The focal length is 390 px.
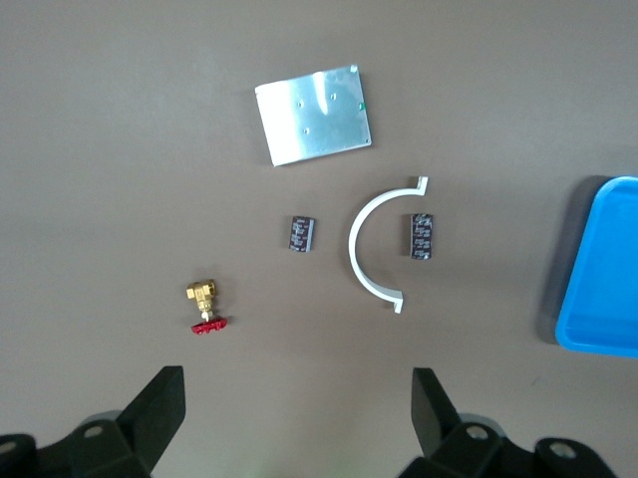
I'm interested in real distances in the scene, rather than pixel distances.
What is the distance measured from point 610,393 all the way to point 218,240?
2.226 feet

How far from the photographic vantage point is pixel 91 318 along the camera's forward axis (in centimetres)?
59.3

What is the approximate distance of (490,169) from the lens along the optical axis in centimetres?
54.2

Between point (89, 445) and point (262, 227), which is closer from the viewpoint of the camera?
point (89, 445)

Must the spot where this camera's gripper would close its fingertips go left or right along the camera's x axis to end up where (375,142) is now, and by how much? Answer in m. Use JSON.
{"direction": "right", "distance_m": 0.084}

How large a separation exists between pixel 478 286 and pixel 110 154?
22.34 inches

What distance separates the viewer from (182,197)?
0.549 meters

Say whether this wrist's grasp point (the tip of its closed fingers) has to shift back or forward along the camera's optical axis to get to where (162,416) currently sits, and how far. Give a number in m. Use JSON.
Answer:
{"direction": "back", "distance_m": 0.033}

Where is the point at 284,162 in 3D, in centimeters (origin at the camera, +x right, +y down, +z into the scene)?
(-4.9, -10.4, 50.0)

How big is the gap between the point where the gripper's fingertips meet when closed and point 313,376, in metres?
0.480

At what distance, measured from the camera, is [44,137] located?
20.76 inches

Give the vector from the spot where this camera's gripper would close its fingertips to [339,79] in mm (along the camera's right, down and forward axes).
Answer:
(32, -265, 311)

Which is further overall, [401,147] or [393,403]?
[393,403]

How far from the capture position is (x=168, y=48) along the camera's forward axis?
50.1cm

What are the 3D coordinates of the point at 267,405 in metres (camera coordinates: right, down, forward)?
(-0.090, 0.267, 0.632)

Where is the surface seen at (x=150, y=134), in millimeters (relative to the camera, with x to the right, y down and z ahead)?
(-236, -149, 527)

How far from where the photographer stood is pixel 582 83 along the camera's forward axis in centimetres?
51.5

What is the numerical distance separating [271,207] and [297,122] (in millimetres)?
128

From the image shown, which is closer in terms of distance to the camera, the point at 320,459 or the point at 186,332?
the point at 186,332

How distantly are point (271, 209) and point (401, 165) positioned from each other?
0.193 m

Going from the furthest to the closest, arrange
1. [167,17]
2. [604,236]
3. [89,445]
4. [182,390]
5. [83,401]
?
[83,401] → [604,236] → [167,17] → [182,390] → [89,445]

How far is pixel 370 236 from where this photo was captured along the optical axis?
22.24 inches

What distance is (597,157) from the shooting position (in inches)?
21.21

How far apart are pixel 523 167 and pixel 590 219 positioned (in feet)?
0.374

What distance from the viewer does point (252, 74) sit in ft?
1.673

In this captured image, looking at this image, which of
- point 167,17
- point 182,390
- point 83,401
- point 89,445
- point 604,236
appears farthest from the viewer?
point 83,401

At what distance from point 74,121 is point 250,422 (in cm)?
52.7
